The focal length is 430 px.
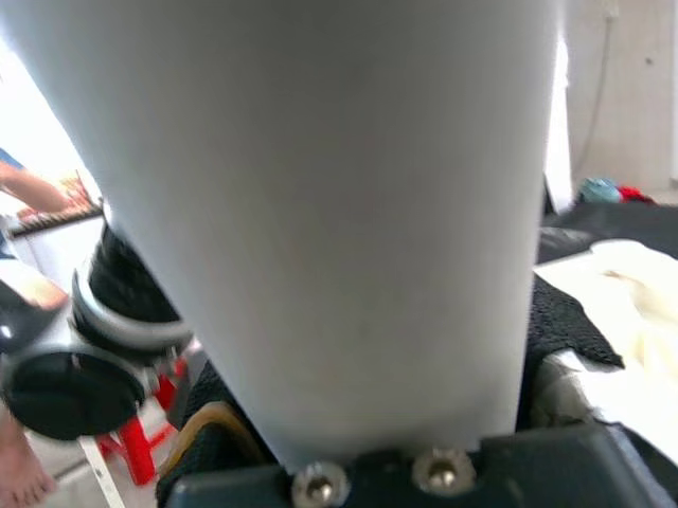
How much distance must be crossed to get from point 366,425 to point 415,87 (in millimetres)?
53

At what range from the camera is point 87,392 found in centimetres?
23.6

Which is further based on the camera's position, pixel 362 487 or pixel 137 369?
pixel 137 369

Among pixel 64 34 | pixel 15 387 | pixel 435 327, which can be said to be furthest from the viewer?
pixel 15 387

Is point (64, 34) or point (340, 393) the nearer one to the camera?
point (64, 34)

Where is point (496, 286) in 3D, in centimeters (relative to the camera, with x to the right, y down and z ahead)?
(2.2, 0.5, 6.1)

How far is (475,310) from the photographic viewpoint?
6.1 centimetres

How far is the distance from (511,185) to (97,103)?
1.86 inches

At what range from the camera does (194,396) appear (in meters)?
0.079

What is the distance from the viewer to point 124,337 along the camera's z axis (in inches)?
9.11

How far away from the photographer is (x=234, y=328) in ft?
0.200

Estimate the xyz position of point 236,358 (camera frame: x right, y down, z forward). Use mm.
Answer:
(-16, 17, 67)

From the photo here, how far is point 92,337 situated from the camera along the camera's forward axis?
0.750 ft

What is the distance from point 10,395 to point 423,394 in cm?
25.3

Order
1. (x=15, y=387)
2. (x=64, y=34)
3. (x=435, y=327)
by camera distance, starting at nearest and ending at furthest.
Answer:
(x=64, y=34) → (x=435, y=327) → (x=15, y=387)

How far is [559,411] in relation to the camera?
0.235 ft

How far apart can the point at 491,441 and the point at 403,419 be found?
0.014 m

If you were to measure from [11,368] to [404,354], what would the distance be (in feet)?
0.803

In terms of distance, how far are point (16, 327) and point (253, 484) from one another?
238 mm

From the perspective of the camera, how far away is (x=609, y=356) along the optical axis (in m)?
0.070

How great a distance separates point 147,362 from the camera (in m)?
0.246

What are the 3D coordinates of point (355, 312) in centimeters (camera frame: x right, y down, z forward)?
(0.2, 0.8, 5.6)

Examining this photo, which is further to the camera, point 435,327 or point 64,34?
point 435,327
